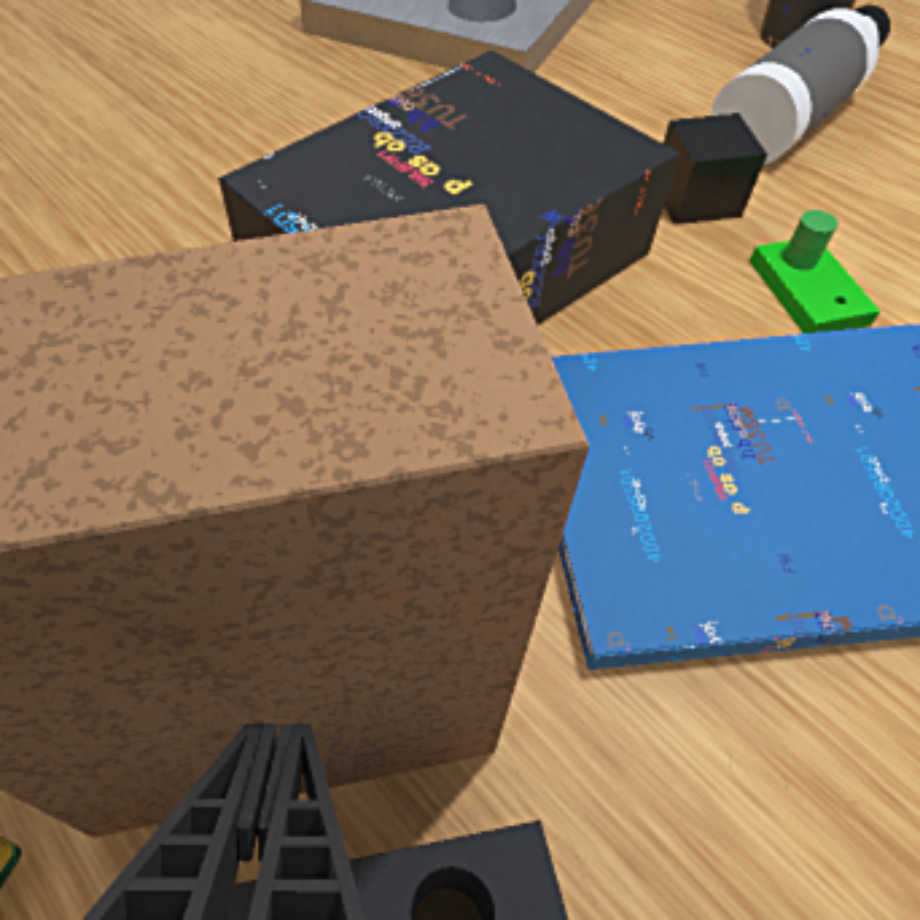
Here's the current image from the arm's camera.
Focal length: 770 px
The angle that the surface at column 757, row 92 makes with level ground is 90°.
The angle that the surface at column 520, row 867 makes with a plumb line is 90°.
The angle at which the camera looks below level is 54°.
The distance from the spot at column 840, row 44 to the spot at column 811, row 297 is 0.183m.
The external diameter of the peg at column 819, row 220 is 0.018m.
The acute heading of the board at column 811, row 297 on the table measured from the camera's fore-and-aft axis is 20°.
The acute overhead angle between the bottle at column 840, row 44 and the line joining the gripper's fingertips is 46°.
